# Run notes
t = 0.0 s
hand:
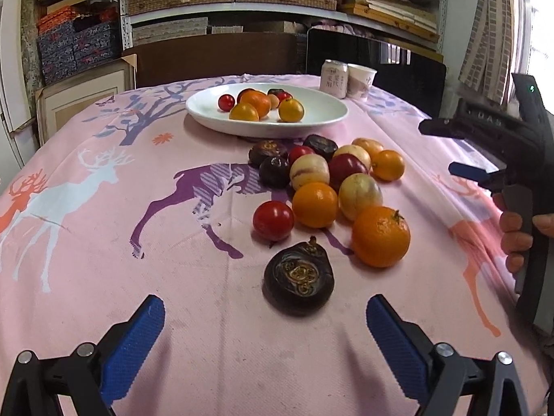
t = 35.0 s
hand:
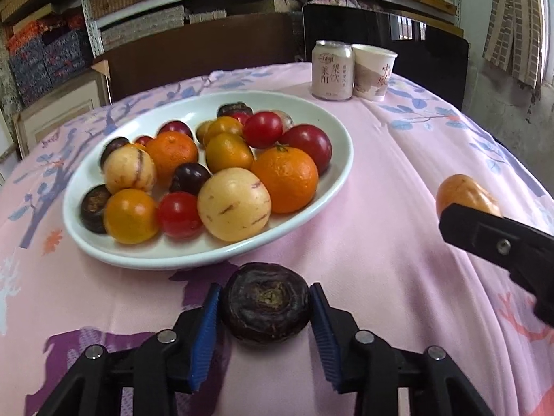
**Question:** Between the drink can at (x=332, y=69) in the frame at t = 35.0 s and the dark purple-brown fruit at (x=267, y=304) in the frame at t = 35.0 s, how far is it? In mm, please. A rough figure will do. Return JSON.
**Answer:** {"answer_mm": 330}

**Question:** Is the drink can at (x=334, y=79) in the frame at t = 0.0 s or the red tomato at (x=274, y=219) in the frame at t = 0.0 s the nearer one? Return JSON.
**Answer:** {"answer": "red tomato"}

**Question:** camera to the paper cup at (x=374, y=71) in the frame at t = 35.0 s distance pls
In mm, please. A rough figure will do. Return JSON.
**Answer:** {"answer_mm": 285}

